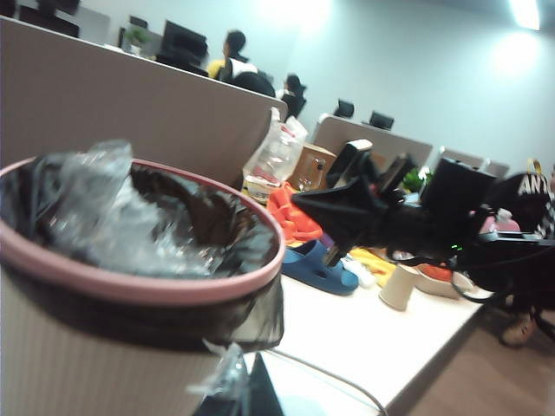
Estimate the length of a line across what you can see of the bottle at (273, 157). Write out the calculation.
Actual size: about 12.4 cm
Endpoints: (257, 150), (294, 167)
Size in pixels = sqrt((294 - 257)^2 + (167 - 150)^2) = 41 px
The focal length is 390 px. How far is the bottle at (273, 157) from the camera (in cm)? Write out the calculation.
Depth = focal length * actual size / size in pixels = 390 * 12.4 / 41 = 118.0 cm
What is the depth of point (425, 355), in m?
0.815
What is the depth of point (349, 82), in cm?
550.7
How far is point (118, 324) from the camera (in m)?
0.255
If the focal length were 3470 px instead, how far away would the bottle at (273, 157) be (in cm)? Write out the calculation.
Depth = focal length * actual size / size in pixels = 3470 * 12.4 / 41 = 1049.5 cm
